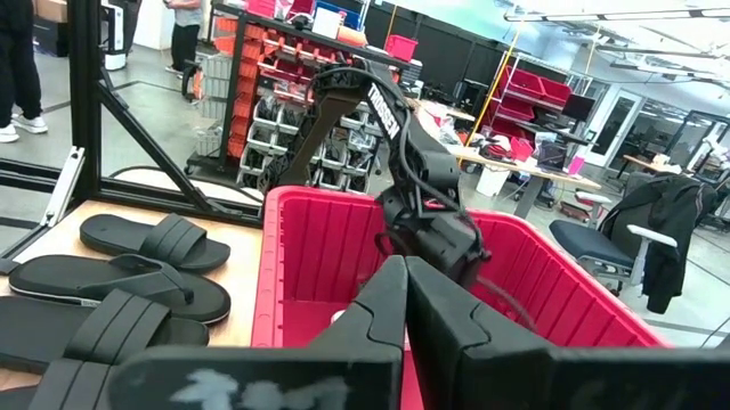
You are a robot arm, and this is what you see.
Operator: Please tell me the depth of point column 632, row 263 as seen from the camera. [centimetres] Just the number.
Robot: 227.3
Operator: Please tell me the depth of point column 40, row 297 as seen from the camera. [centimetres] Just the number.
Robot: 48.2
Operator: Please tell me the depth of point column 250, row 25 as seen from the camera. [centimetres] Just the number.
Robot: 222.7
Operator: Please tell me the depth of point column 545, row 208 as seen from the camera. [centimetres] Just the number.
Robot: 398.0
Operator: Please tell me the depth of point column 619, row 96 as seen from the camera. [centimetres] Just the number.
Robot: 502.0
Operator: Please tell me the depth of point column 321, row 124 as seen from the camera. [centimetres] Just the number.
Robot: 63.0
